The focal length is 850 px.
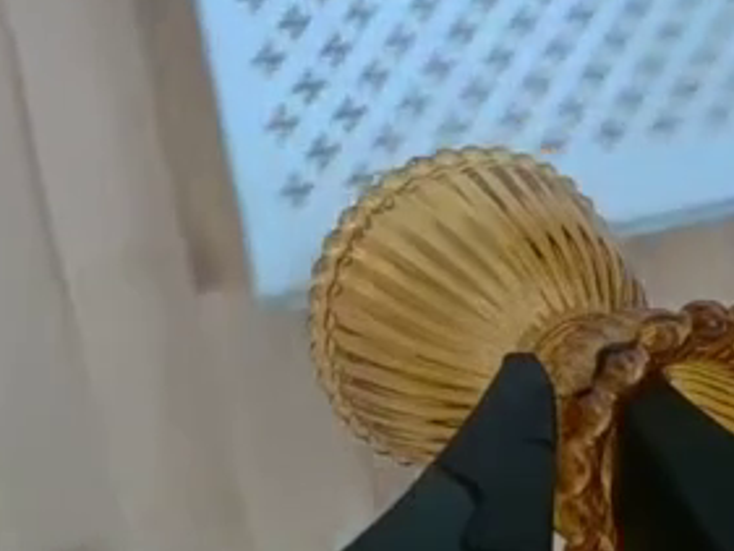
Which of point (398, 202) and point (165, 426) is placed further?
point (165, 426)

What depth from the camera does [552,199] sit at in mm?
137

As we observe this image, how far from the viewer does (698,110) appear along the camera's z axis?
0.208 m

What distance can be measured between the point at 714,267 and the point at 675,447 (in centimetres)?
30.1

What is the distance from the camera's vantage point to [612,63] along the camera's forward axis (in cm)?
20.9

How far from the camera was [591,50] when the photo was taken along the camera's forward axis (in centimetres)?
21.0

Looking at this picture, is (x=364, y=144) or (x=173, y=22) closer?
(x=364, y=144)

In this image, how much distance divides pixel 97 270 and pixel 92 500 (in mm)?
78

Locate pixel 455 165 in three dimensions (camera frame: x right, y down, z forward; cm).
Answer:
(1.6, -1.9, 14.5)

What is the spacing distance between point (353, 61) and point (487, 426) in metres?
0.141

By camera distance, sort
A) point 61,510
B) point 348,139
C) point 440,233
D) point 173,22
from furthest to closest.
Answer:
1. point 173,22
2. point 61,510
3. point 348,139
4. point 440,233

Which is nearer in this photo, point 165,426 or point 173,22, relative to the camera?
point 165,426

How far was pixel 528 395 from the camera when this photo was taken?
9.1cm

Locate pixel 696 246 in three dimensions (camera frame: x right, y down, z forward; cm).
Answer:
(14.2, -1.2, 34.9)

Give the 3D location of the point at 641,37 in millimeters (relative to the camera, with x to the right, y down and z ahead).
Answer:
(71, -62, 210)

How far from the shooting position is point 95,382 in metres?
0.310

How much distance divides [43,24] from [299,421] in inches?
6.94

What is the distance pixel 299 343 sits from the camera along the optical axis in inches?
12.59

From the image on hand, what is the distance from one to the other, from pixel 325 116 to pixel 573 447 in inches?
5.07

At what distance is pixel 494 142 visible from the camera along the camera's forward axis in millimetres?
206

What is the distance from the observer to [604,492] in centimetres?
8.9

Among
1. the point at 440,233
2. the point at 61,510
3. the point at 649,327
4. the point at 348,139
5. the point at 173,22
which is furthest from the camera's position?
the point at 173,22
